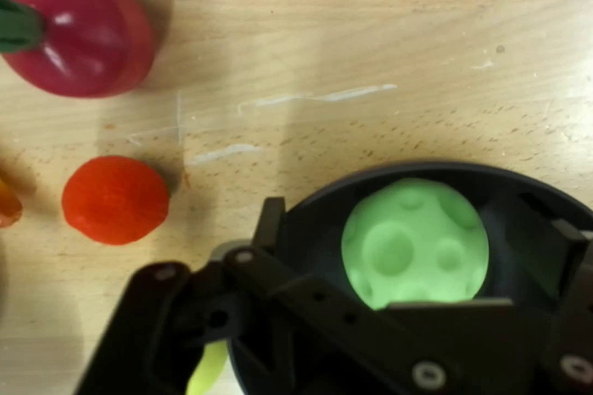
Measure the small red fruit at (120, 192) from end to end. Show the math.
True size ≈ 3.9 cm
Edge pixels: (90, 238), (141, 162)
Size in the image = √((141 − 90)² + (238 − 162)²) = 92 px
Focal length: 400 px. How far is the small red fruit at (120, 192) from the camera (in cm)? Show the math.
Distance from the camera = focal length × true size ÷ size in the image = 400 × 3.9 ÷ 92 = 17.0 cm
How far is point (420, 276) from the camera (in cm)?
15.0
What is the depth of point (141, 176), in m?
0.18
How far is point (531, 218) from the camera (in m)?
0.14
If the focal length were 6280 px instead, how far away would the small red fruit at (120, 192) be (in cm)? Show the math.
Distance from the camera = focal length × true size ÷ size in the image = 6280 × 3.9 ÷ 92 = 266.2 cm
